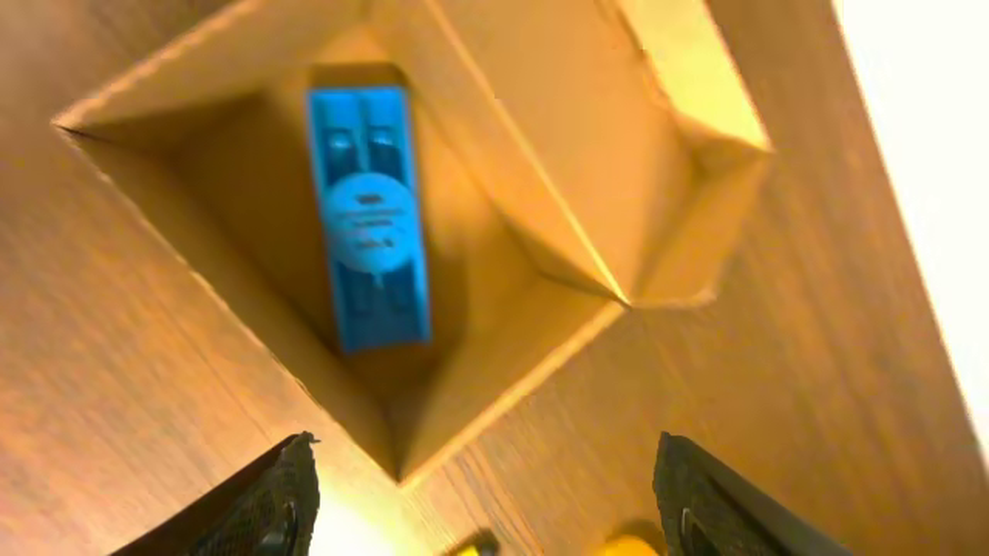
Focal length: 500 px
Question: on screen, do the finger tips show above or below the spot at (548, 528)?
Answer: Above.

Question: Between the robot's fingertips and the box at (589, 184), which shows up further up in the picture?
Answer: The box at (589, 184).

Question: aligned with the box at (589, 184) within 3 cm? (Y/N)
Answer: N.

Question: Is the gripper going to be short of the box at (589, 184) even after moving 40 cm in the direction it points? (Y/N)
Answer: N.

